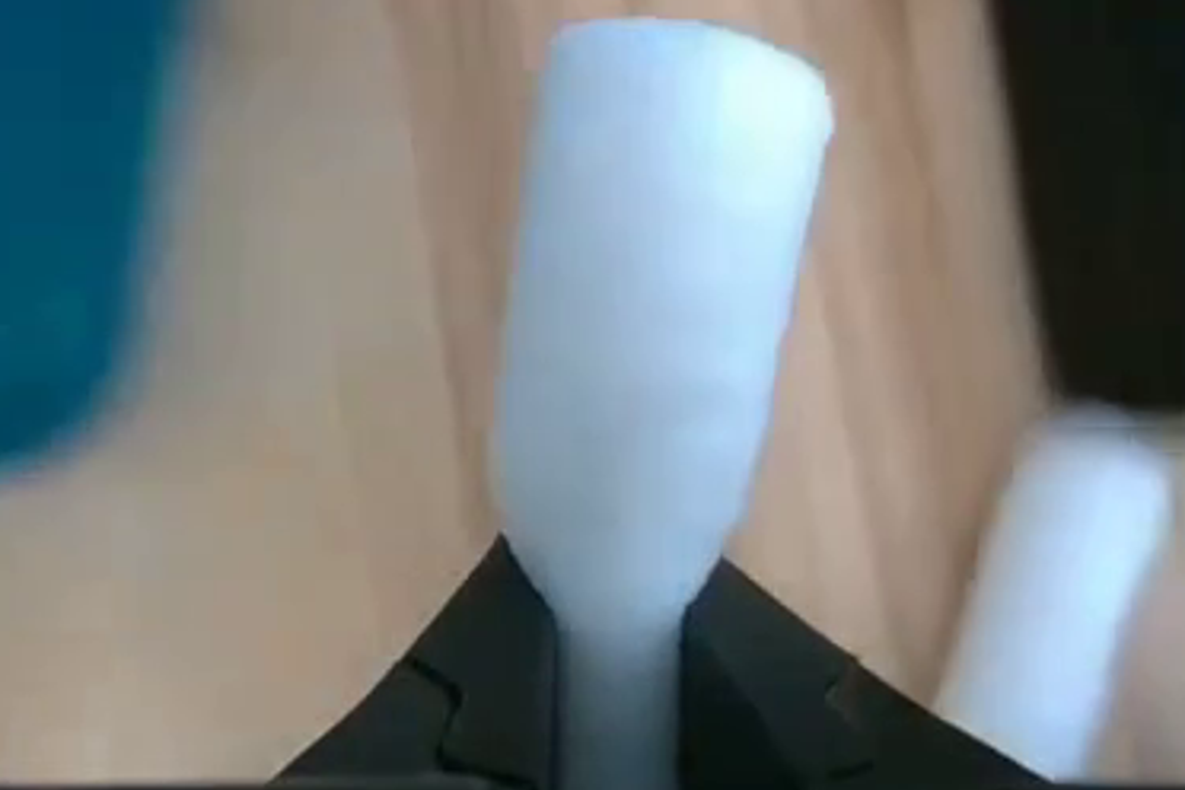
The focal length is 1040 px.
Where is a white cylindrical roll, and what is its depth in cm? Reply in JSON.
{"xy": [680, 113], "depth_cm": 8.2}
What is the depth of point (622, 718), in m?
0.09
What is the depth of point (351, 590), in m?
0.19
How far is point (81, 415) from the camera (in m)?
0.18
